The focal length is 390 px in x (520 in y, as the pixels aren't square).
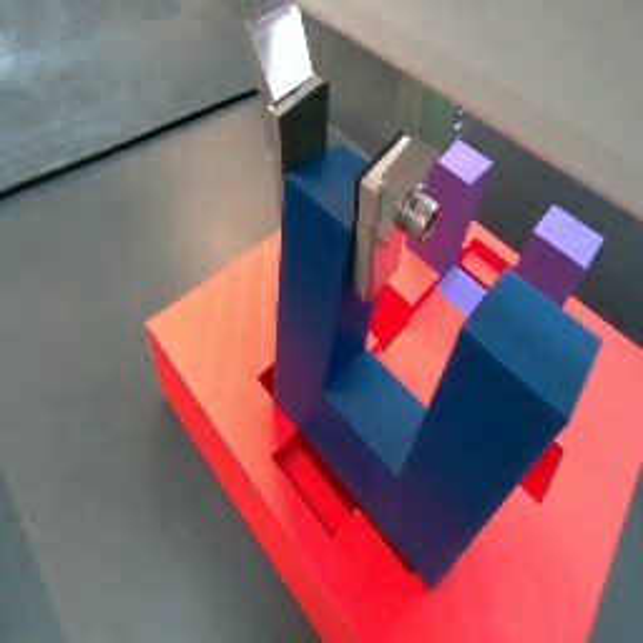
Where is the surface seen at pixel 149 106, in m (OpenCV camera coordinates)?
(-0.173, -0.168, 0.408)

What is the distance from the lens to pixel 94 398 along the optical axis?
254mm

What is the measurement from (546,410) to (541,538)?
0.116 metres

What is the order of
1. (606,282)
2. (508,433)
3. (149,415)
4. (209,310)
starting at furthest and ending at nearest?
(606,282)
(149,415)
(209,310)
(508,433)

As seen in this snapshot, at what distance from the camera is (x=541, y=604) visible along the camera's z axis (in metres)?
0.168

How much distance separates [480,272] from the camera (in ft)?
0.952

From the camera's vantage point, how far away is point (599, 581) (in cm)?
17.5

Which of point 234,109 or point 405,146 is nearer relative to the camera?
point 405,146

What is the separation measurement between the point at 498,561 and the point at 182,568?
15.9 cm

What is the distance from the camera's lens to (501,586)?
0.556 ft

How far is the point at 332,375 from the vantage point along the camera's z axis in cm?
16.7

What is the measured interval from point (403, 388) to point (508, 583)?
7.9cm

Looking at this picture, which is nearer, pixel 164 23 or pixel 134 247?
pixel 134 247

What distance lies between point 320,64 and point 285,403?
0.368m

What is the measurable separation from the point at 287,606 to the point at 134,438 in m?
0.120

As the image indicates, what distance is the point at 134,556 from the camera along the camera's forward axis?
209 millimetres

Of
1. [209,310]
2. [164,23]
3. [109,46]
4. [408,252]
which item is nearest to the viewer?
[209,310]

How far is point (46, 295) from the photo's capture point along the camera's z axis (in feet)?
0.957

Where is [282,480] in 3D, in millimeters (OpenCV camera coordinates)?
(-15, 57, 184)

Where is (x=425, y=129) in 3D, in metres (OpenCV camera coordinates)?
(0.030, -0.039, 0.106)

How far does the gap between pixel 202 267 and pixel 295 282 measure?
0.193 metres

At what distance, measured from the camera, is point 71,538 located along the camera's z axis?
210mm

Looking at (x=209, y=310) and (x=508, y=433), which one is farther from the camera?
(x=209, y=310)
